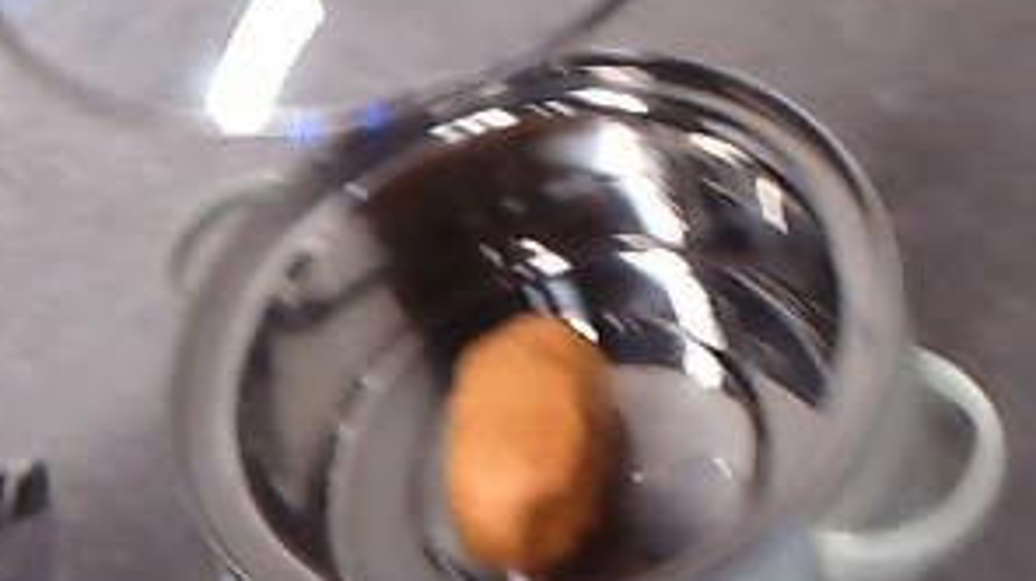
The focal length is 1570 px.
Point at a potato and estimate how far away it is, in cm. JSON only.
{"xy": [530, 442], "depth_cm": 50.5}
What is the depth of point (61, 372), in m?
0.707
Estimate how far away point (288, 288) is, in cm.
54.9
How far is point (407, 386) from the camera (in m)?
0.588
